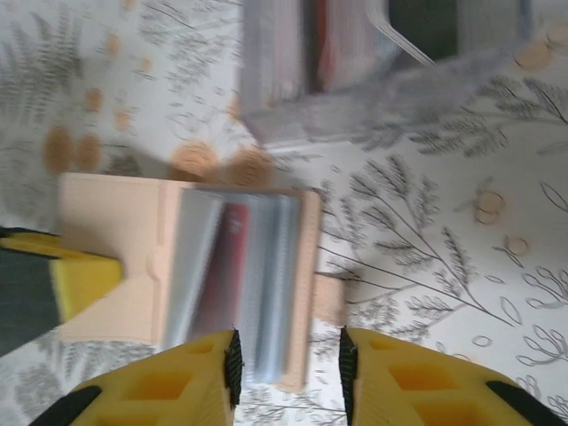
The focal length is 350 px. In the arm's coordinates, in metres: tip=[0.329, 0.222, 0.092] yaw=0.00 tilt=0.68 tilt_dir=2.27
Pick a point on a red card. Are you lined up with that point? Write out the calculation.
Red card: pixel (232, 256)
Going straight down, the gripper lands at: (367, 296)
Gap right in the image ≈ -0.054 m
Gap up in the image ≈ 0.020 m
Image right, in the arm's axes = (cos(yaw), sin(yaw)) = (cos(0.00), sin(0.00)) = (1.000, 0.000)
Image up, in the arm's axes = (-sin(yaw), cos(yaw)) = (0.000, 1.000)
Move = gap right * image right + gap up * image up = -0.054 * (1.000, 0.000) + 0.020 * (0.000, 1.000) = (-0.054, 0.020) m
New position = tip + move = (0.329, 0.222) + (-0.054, 0.020) = (0.275, 0.242) m
Length of the move = sqrt((-0.054)^2 + 0.020^2) = 0.058 m
Lined up (within 0.02 m)? 0.058 >= 0.02, so no
